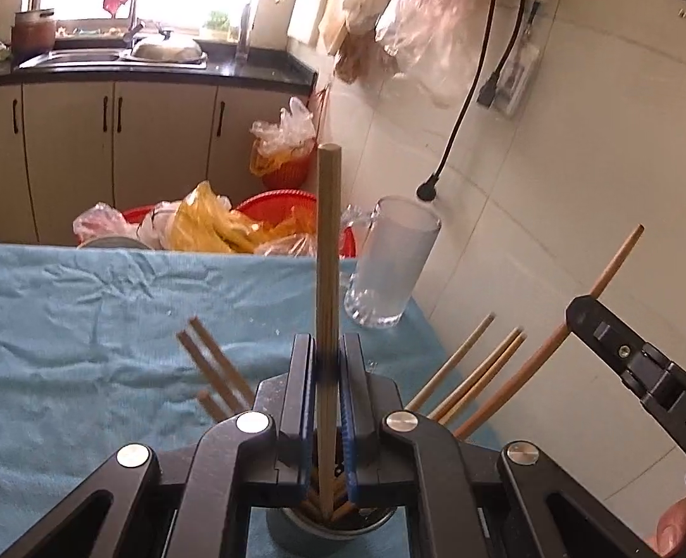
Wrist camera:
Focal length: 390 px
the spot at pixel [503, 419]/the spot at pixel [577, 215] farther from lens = spot at pixel [503, 419]
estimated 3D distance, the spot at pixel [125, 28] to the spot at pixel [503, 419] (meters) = 1.952
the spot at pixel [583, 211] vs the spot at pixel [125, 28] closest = spot at pixel [583, 211]
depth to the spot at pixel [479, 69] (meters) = 0.524
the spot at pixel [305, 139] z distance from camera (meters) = 1.127
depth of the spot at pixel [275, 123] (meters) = 1.292
